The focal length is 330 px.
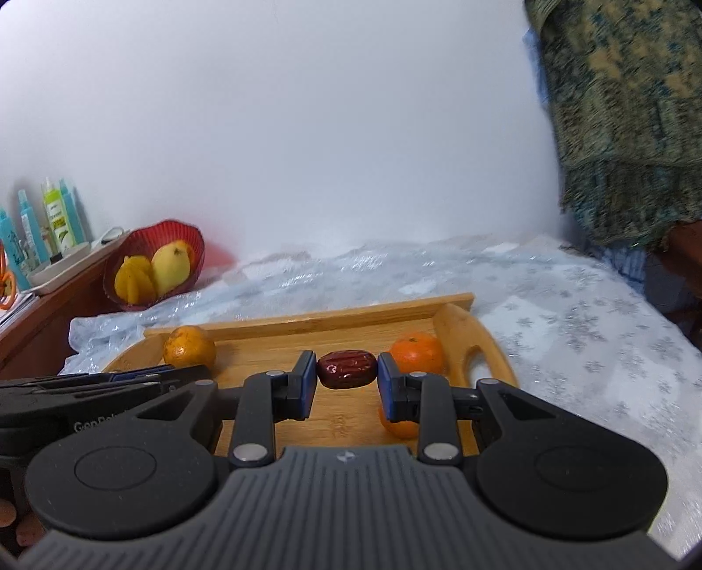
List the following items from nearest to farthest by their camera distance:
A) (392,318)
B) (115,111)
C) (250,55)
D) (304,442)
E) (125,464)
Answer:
1. (125,464)
2. (304,442)
3. (392,318)
4. (250,55)
5. (115,111)

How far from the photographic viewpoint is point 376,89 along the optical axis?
0.520 meters

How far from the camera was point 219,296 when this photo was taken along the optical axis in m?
0.461

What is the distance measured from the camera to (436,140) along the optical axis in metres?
0.552

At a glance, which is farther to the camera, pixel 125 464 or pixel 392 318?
pixel 392 318

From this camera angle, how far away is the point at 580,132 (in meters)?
0.430

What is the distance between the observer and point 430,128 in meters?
0.543

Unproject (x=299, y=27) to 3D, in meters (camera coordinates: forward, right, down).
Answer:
(0.471, -0.090, -0.472)

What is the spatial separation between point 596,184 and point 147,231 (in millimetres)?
858

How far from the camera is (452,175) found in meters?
0.576

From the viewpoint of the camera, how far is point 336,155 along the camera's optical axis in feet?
1.912

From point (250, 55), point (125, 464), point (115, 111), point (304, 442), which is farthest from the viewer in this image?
point (115, 111)

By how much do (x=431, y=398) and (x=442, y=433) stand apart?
1.9 cm

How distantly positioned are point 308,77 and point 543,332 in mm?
557

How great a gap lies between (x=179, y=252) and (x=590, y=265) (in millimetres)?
649

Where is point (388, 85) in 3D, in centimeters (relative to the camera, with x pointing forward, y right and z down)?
(51.4, 7.3, -35.3)

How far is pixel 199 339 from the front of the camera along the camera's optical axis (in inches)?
10.96

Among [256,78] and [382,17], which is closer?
[382,17]

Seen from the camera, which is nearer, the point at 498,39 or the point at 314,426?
the point at 314,426

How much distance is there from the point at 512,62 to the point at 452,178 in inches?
10.81

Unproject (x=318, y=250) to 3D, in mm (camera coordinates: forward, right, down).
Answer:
(663, -60, -60)

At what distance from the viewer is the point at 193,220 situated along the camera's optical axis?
663mm

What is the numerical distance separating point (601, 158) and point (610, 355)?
35.3 cm
